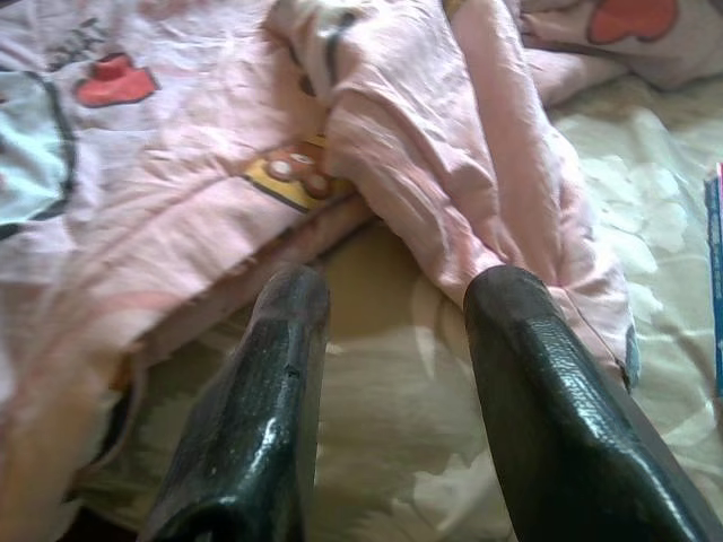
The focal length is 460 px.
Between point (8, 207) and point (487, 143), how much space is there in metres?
0.282

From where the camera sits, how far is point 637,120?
13.93 inches

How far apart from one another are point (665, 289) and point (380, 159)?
18.2cm

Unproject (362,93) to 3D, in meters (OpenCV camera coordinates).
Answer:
(-0.001, -0.088, 0.225)

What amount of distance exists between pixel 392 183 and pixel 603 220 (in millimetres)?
157

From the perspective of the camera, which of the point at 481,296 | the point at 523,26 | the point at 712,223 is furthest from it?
the point at 523,26

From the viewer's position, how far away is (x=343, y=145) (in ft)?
0.734

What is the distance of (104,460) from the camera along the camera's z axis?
0.209 metres

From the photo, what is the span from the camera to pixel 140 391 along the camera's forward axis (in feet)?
0.693

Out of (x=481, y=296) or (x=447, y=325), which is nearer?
(x=481, y=296)

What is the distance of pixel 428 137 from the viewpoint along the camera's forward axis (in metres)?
0.234

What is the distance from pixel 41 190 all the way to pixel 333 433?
0.750 feet

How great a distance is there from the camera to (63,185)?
0.921 feet

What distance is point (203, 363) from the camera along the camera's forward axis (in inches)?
9.31

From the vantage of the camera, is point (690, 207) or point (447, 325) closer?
point (447, 325)

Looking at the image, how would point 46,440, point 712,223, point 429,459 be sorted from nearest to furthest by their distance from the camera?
point 46,440 < point 429,459 < point 712,223

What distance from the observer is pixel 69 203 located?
0.272 m

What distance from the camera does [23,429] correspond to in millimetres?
186

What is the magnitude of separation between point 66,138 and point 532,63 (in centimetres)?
34.4

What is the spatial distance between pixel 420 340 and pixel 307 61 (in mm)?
178

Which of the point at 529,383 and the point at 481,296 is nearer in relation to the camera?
the point at 529,383

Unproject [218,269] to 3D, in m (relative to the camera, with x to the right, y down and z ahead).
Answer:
(-0.066, 0.000, 0.209)

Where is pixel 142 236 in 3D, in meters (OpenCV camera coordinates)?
(-0.101, -0.015, 0.208)
